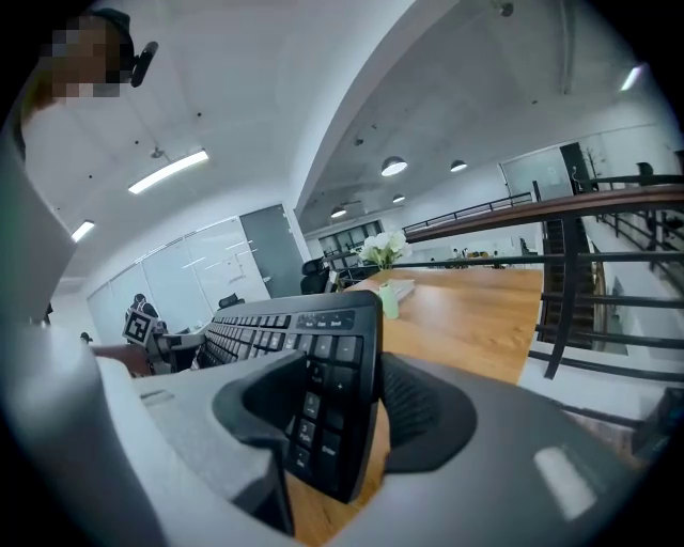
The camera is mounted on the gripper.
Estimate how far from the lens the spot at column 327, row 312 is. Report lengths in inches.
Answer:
About 4.8 in from the camera.
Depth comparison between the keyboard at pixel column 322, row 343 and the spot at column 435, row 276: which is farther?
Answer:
The spot at column 435, row 276, it's more distant.
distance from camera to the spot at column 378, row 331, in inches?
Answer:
Roughly 4.1 in.
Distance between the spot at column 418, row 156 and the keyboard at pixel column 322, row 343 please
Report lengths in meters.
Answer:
About 6.132 m apart.
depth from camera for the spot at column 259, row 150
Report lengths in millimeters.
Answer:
2367 mm or so.
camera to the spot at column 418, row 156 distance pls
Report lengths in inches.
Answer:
That's 168.4 in.
